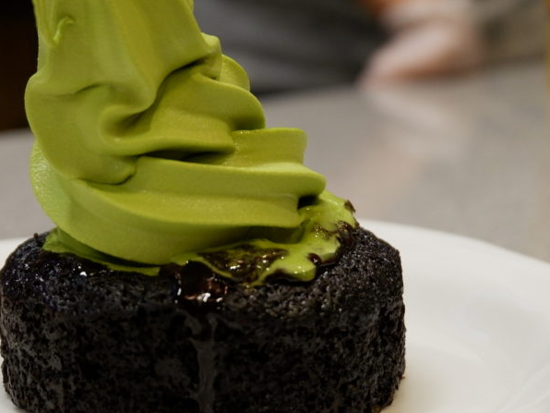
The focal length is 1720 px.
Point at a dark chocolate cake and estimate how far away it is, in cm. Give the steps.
Location: (201, 345)
Endpoints: (2, 342), (403, 345)
Size in pixels = sqrt((403 - 2)^2 + (345 - 342)^2) = 401 px
Actual size: about 8.3 cm
Distance = focal length * actual size / size in pixels = 1720 * 8.3 / 401 = 35.6 cm
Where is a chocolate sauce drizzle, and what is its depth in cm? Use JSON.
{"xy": [203, 339], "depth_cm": 34.9}
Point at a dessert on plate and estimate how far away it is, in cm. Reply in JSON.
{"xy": [176, 224], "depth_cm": 35.4}
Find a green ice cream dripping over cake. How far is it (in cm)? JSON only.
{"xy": [153, 115], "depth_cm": 36.7}
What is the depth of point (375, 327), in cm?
37.0
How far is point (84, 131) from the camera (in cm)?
35.9
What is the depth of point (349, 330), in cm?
36.2
